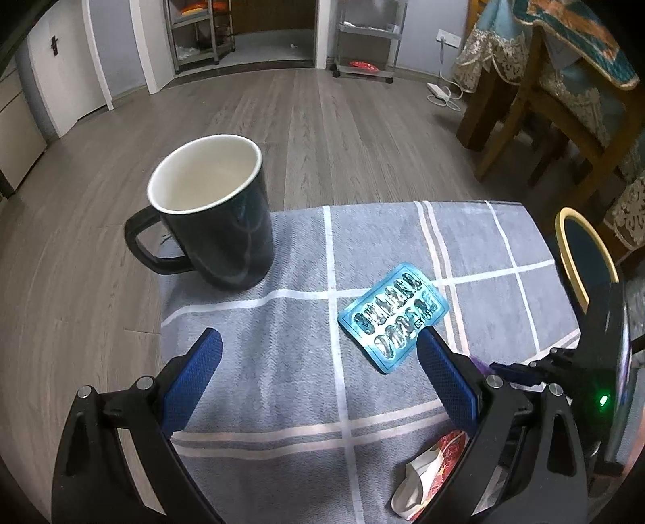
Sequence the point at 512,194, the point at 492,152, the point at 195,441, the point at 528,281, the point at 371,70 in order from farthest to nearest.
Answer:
the point at 371,70 → the point at 512,194 → the point at 492,152 → the point at 528,281 → the point at 195,441

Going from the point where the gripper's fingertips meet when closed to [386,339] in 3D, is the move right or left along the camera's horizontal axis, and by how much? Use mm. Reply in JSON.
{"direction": "right", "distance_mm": 58}

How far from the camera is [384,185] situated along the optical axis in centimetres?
63.4

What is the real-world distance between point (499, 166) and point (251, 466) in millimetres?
1168

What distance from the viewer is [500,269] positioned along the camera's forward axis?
0.819 ft

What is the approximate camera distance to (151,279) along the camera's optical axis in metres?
0.465

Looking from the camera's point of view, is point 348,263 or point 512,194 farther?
point 512,194

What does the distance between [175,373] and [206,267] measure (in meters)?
0.117

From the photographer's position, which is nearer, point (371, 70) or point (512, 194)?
point (512, 194)

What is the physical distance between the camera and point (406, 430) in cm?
16.7

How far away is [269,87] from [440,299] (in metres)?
1.226

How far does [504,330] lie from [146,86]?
2.076m

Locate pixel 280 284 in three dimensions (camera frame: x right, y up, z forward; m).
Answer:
(-0.034, -0.019, 0.220)

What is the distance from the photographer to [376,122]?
2.685 ft

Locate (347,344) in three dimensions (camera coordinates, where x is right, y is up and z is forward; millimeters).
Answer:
(24, -69, 204)

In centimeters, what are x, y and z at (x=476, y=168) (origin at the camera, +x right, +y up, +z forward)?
(54.5, 33.1, 68.8)

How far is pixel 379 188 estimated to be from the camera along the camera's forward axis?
0.625 m

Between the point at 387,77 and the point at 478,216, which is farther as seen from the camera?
the point at 387,77

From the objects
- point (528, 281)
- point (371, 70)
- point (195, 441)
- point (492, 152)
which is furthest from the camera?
point (371, 70)

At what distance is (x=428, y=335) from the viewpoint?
10.0 centimetres

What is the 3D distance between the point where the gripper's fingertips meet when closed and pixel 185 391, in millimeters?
77

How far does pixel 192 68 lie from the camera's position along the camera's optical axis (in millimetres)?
1289

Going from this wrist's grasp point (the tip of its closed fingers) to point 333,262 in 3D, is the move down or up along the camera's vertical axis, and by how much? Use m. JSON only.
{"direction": "up", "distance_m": 0.036}

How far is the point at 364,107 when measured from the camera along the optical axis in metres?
0.882

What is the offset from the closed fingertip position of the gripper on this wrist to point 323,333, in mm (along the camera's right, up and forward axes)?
(4, -25, 76)

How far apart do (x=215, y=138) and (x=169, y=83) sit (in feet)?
6.004
